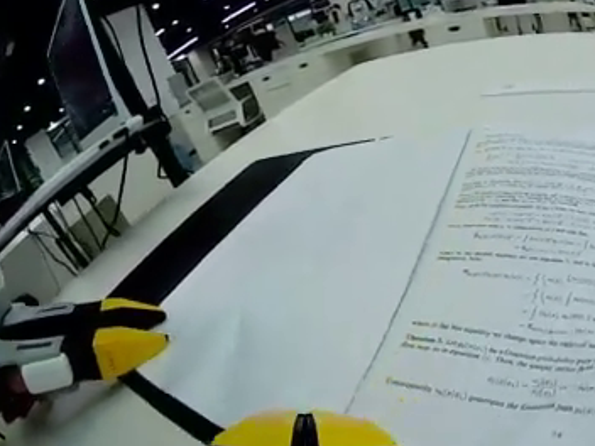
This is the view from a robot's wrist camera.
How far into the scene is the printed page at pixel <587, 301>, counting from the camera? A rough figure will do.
10 cm
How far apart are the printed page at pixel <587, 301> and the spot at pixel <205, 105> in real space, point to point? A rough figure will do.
352 cm
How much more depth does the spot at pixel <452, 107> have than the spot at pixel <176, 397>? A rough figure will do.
21 cm
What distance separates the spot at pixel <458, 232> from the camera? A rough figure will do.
17 cm
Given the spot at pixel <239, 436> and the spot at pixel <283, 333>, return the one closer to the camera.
The spot at pixel <239, 436>
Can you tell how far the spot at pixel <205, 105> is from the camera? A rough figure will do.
326 cm
